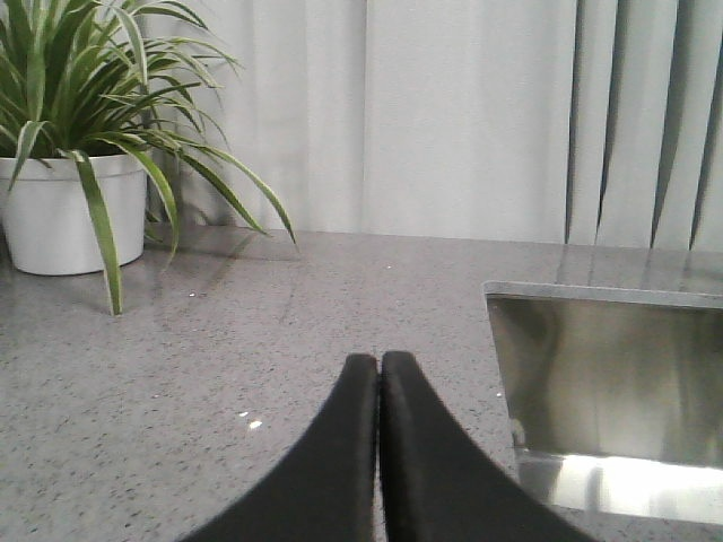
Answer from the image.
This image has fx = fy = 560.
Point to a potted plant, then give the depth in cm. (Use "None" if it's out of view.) x=75, y=171, 56.1 cm
